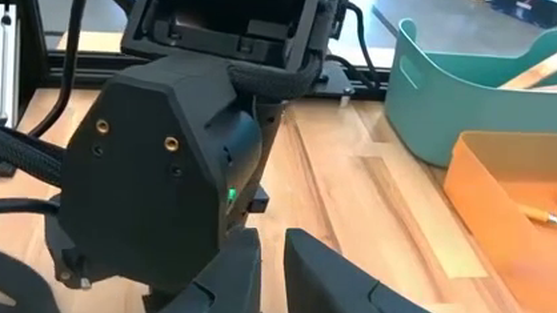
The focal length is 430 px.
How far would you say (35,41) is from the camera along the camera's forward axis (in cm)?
50.3

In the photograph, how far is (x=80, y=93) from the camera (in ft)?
1.78

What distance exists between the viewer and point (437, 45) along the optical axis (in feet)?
10.59

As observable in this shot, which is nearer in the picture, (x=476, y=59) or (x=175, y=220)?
(x=175, y=220)

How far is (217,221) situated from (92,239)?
0.05m

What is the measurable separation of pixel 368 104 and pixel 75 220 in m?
0.53

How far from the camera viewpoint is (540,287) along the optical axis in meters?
0.38

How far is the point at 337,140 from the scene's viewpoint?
21.61 inches

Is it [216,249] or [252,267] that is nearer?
[252,267]

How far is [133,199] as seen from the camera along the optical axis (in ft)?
0.49

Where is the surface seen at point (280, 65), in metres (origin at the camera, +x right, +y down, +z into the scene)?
(0.000, -0.038, 0.186)

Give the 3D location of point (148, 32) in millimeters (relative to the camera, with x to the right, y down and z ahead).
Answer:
(-60, -57, 195)

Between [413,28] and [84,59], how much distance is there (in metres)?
0.44

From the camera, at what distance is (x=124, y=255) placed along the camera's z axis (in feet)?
0.52

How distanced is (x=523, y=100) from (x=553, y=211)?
138 millimetres

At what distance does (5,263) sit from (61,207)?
0.19 meters

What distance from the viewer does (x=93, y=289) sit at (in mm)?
328

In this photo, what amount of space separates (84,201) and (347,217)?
0.32 metres

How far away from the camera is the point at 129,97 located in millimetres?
140

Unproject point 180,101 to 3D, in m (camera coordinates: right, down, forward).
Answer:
(-0.032, -0.018, 0.139)

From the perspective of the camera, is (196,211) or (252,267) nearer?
(252,267)

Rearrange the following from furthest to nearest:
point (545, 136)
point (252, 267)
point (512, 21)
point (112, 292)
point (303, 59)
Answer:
point (512, 21), point (545, 136), point (112, 292), point (303, 59), point (252, 267)

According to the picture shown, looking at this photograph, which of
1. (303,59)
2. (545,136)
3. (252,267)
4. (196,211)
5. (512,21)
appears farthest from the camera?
(512,21)
